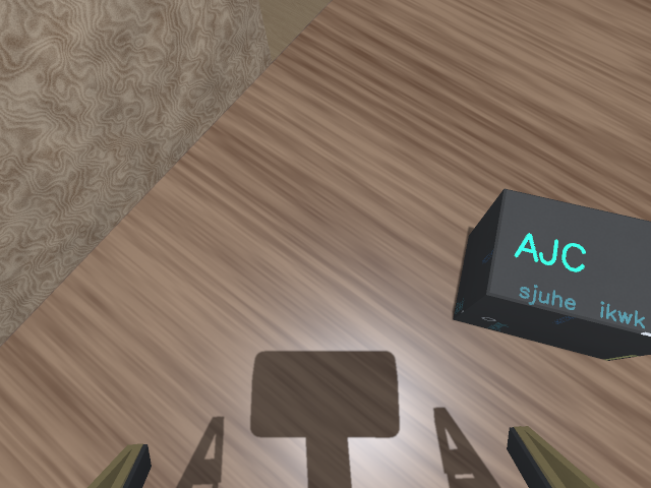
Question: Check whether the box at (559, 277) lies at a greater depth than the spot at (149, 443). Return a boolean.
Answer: false

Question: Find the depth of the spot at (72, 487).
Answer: approx. 0.177 meters

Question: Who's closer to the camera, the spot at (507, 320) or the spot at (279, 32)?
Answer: the spot at (507, 320)

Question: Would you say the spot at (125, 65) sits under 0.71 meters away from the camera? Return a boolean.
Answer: true

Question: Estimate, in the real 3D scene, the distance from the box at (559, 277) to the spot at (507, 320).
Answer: approx. 0.030 meters

